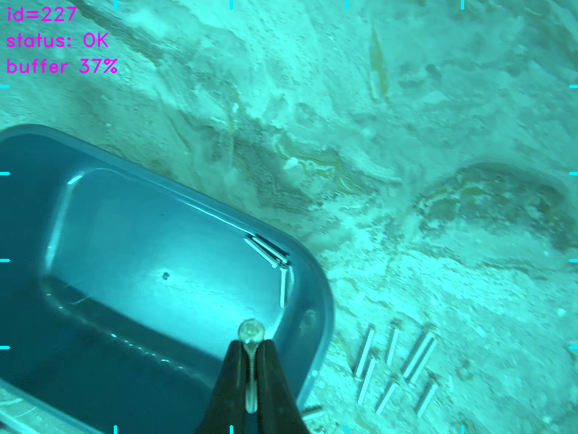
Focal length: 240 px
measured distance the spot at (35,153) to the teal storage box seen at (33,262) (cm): 9
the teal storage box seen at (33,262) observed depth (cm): 18
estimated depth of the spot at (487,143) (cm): 21
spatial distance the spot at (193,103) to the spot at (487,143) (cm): 23
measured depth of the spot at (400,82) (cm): 20
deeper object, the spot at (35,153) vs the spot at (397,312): spot at (397,312)
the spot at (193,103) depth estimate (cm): 19
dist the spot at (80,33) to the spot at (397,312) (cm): 34
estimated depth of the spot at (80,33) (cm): 18
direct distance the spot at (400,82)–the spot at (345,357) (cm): 21
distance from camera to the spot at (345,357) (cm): 22
